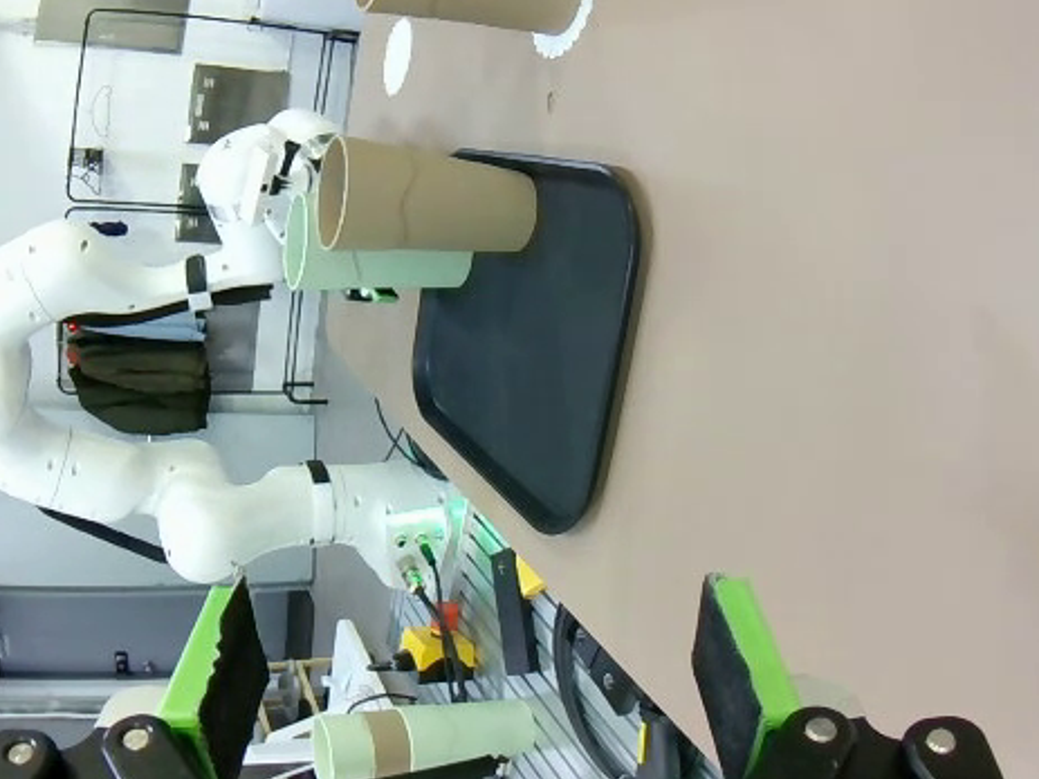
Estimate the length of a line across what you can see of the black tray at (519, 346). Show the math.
Actual span: about 26.5 cm
Edge pixels: (496, 490), (550, 160)
Span in pixels = sqrt((550 - 496)^2 + (490 - 160)^2) = 334 px
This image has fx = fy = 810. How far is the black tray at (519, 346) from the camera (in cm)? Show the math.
Distance = focal length * actual span / span in pixels = 810 * 26.5 / 334 = 64.3 cm
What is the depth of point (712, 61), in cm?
43.4
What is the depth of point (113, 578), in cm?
435.8
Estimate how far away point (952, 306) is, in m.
0.298
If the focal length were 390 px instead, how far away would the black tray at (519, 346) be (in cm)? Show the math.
Distance = focal length * actual span / span in pixels = 390 * 26.5 / 334 = 30.9 cm
